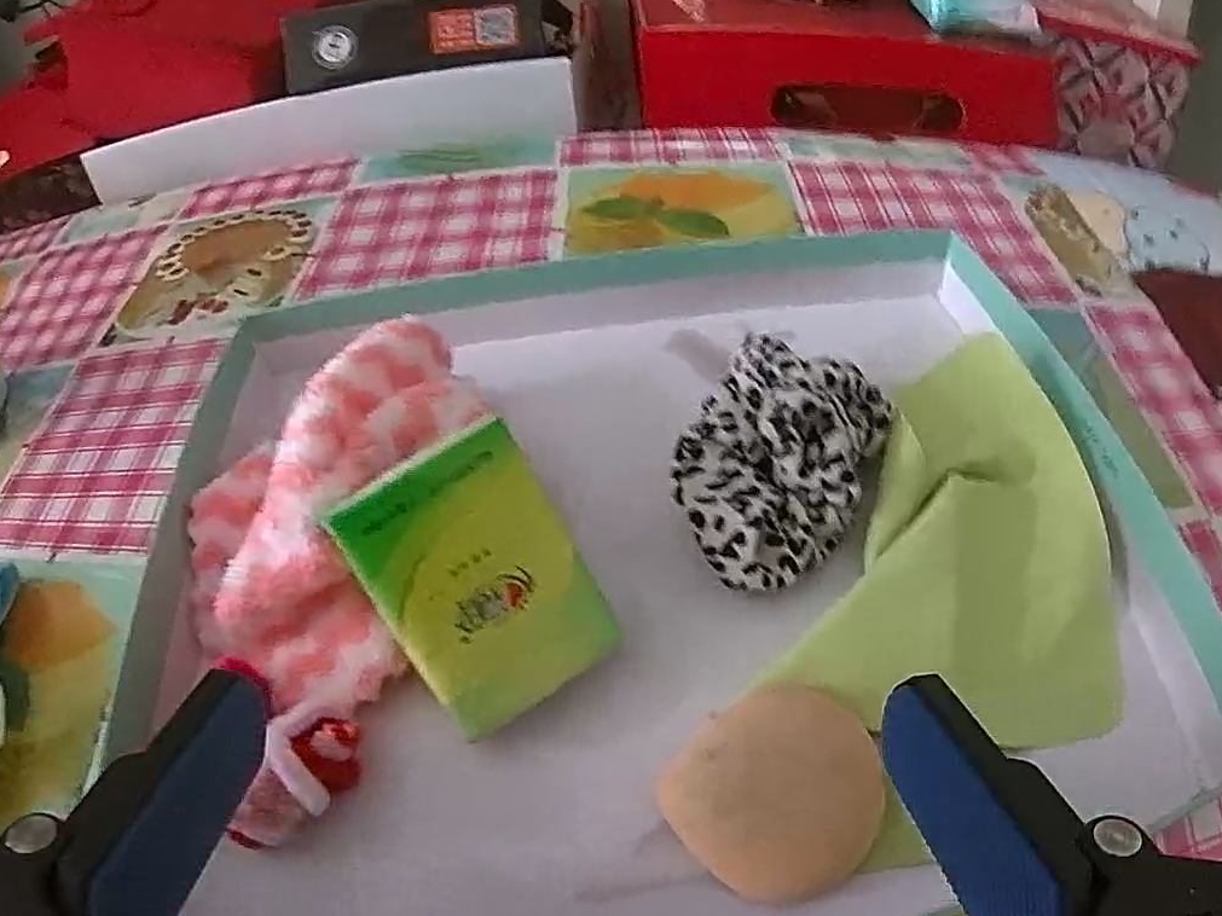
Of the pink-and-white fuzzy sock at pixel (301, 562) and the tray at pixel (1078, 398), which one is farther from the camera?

The tray

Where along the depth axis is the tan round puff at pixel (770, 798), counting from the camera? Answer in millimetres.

About 142 millimetres

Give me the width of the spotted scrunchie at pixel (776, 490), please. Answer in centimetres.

About 5.3 centimetres

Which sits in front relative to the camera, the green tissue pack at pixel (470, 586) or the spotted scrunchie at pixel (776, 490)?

The green tissue pack

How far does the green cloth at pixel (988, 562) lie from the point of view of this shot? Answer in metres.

About 0.181 metres

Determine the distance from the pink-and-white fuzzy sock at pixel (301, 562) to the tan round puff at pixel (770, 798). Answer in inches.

About 4.8 inches

